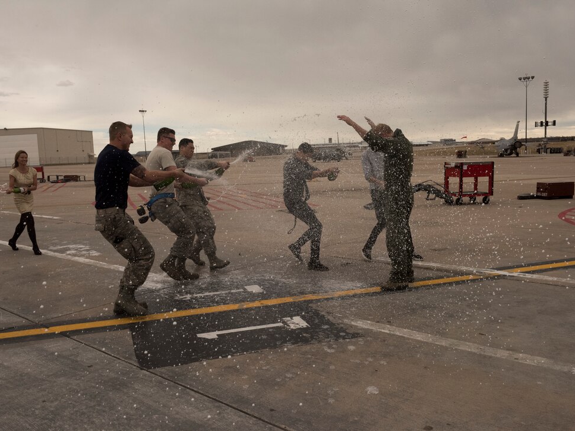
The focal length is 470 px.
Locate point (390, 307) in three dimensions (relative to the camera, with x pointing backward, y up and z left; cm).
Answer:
(-512, -99, -111)

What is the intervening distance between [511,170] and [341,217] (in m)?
24.3

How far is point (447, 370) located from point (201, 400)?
1848 millimetres

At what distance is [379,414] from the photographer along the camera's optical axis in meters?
2.98

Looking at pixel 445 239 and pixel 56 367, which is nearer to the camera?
pixel 56 367

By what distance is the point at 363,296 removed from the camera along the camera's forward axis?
554cm

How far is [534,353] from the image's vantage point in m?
3.91

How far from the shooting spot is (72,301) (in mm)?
5486

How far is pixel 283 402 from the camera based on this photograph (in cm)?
314

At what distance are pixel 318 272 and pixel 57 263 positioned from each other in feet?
13.8

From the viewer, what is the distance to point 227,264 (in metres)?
7.10

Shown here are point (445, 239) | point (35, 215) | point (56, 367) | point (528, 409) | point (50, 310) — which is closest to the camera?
point (528, 409)

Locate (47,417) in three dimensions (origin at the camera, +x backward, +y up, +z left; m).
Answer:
(-2.97, -1.30, 1.54)

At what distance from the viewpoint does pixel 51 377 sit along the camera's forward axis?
11.6 ft

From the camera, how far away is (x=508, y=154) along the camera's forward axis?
65.3m

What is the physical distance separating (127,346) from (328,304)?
2.18 meters

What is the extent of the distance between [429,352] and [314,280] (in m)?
2.51

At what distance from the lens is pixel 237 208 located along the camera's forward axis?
49.7 feet

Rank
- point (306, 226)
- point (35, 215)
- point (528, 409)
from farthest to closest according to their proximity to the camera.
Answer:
point (35, 215) > point (306, 226) > point (528, 409)

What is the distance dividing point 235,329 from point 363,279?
2.36 m

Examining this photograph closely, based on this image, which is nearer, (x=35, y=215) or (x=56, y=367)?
(x=56, y=367)

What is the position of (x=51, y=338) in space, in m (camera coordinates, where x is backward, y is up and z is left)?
(-4.35, -1.15, 2.21)

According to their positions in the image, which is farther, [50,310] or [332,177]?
[332,177]
